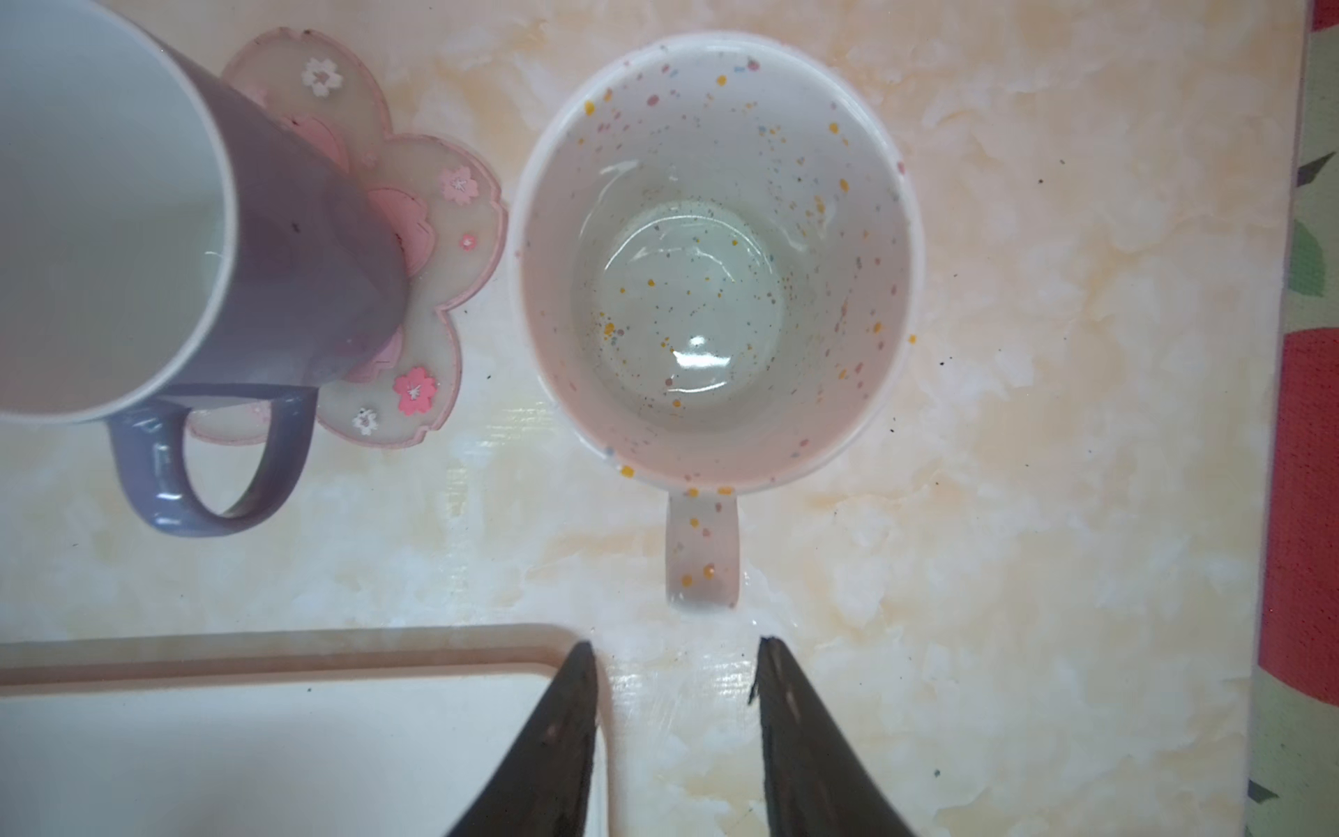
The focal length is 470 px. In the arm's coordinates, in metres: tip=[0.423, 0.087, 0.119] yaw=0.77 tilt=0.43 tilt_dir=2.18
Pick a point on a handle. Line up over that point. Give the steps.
Handle: at (699, 518)
Spot straight below the gripper: (656, 519)
Offset right in the picture ≈ 0.007 m
Offset up in the picture ≈ 0.025 m
Picture right, in the arm's axes = (cos(yaw), sin(yaw)) = (cos(0.77), sin(0.77)) = (0.718, 0.696)
Picture up, in the arm's axes = (-sin(yaw), cos(yaw)) = (-0.696, 0.718)
Move = offset right × picture right + offset up × picture up = 0.007 × (0.718, 0.696) + 0.025 × (-0.696, 0.718) = (-0.012, 0.023) m
Target = tip + move = (0.423, 0.087) + (-0.012, 0.023) = (0.411, 0.110) m
Distance to move = √((-0.012)² + 0.023²) = 0.026 m
Lined up to begin with (within 0.02 m)? 0.026 ≥ 0.02, so no
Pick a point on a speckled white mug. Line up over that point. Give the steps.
Speckled white mug: at (718, 239)
Spot straight below the gripper: (656, 519)
Offset right in the picture ≈ 0.024 m
Offset up in the picture ≈ 0.111 m
Picture right, in the arm's axes = (cos(yaw), sin(yaw)) = (cos(0.77), sin(0.77)) = (0.718, 0.696)
Picture up, in the arm's axes = (-sin(yaw), cos(yaw)) = (-0.696, 0.718)
Move = offset right × picture right + offset up × picture up = 0.024 × (0.718, 0.696) + 0.111 × (-0.696, 0.718) = (-0.060, 0.096) m
Target = tip + move = (0.423, 0.087) + (-0.060, 0.096) = (0.363, 0.183) m
Distance to move = √((-0.060)² + 0.096²) = 0.113 m
Lined up to begin with (within 0.02 m)? 0.113 ≥ 0.02, so no
